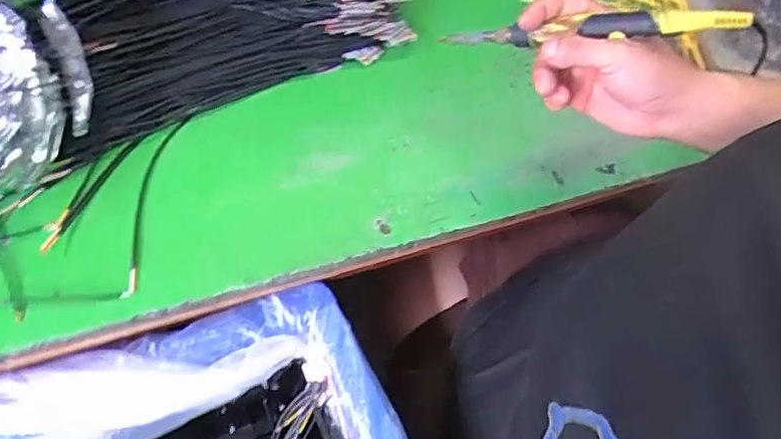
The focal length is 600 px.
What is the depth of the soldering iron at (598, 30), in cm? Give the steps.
Edge pixels: (442, 40), (754, 14)
Physical size across the view ≈ 21.9 cm
Size in pixels = √((754 - 442)² + (40 - 14)²) = 313 px
Depth = focal length · physical size / size in pixels = 600 · 21.9 / 313 = 42.0 cm
